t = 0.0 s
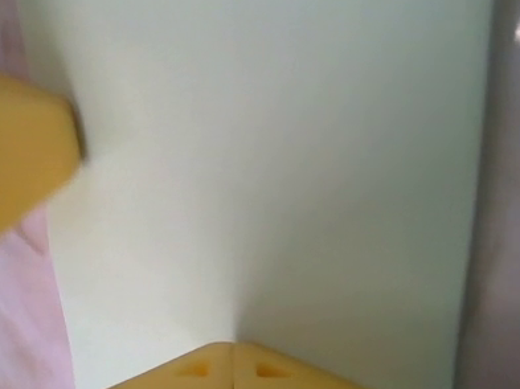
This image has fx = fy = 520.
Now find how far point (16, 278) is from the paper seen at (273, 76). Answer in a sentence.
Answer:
The distance is about 0.107 m.
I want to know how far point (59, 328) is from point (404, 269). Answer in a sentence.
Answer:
They're about 0.101 m apart.
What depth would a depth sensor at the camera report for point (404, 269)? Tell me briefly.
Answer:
About 0.069 m.
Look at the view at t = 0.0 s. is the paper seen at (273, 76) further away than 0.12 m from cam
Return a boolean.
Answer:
False
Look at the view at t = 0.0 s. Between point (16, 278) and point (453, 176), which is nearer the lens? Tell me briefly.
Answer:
Point (453, 176).
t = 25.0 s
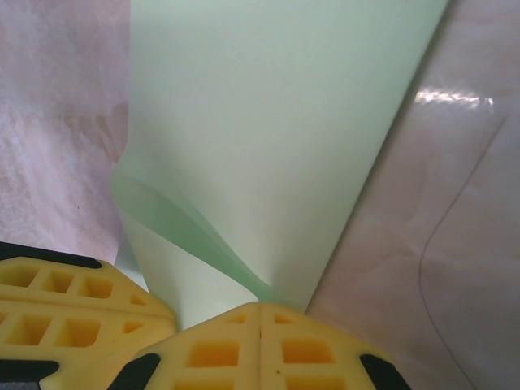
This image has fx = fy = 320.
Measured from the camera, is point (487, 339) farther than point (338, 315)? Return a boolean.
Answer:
False
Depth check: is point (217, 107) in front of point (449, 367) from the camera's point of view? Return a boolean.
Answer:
False
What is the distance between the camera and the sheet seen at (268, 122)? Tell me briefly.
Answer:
0.083 m.
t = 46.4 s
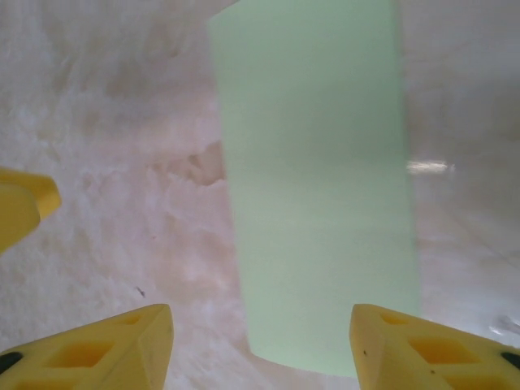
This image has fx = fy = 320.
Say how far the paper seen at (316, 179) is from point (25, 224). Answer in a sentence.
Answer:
The distance is about 0.120 m.
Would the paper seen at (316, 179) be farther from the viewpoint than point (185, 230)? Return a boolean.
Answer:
False
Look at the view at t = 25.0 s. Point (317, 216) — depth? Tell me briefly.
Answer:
Somewhere near 0.081 m.
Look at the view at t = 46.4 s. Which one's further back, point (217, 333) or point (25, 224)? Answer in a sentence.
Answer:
That's point (217, 333).
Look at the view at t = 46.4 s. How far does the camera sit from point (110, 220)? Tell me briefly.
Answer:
About 0.264 m.
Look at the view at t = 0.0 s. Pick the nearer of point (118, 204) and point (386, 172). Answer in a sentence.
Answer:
Point (386, 172) is closer to the camera.
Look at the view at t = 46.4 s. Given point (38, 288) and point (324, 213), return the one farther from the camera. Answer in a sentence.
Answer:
Point (38, 288) is further away.
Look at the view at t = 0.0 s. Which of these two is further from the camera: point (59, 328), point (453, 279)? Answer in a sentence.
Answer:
Point (59, 328) is further away.
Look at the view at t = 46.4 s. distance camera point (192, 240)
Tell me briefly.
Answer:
Maybe 0.213 m.
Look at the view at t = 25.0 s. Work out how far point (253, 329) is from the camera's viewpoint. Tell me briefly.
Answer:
Somewhere near 0.073 m.
